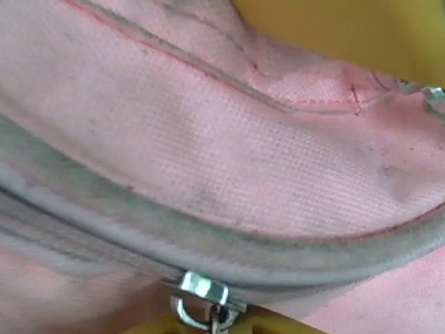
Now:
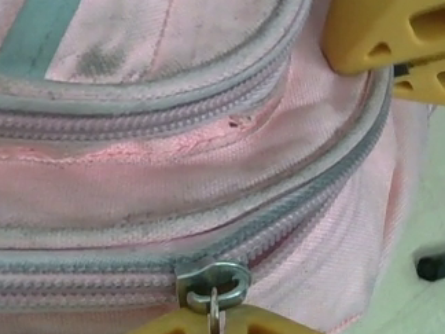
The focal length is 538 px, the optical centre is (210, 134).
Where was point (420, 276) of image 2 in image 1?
out of view
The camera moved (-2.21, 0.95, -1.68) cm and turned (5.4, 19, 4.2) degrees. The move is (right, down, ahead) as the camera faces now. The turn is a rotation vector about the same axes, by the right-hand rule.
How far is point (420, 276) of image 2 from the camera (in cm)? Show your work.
In image 1: out of view, so can't triangulate
Estimated depth ≈ 25.9 cm
